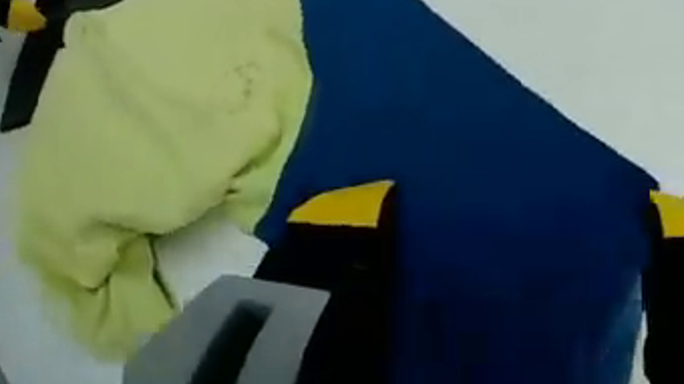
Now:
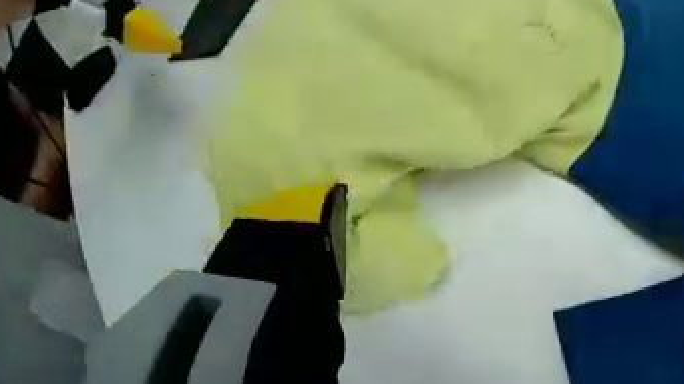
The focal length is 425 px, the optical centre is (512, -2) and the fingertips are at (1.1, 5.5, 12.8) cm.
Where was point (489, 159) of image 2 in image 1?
[185, 222]
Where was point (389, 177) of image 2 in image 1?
[115, 244]
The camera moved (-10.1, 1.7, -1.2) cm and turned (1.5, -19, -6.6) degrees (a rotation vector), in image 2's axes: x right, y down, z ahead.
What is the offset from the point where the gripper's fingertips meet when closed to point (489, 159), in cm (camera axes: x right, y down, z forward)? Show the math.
Same point in image 1: (185, 222)
Lens distortion: too large to triangulate
Depth: about 18.8 cm
Right of the camera: about -1.0 cm
Down from the camera: about 7.6 cm
From the fingertips = (right, down, depth) - fingertips = (-1.0, 7.6, 18.8) - (1.1, 5.5, 12.8) = (-2.1, 2.1, 6.0) cm
Between the fingers? no
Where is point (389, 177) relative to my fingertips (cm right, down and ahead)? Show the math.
Same point in image 1: (115, 244)
Lens distortion: too large to triangulate
Depth: about 18.2 cm
Right of the camera: about -5.8 cm
Down from the camera: about 8.5 cm
From the fingertips = (right, down, depth) - fingertips = (-5.8, 8.5, 18.2) - (1.1, 5.5, 12.8) = (-6.9, 3.0, 5.4) cm
Between the fingers? no
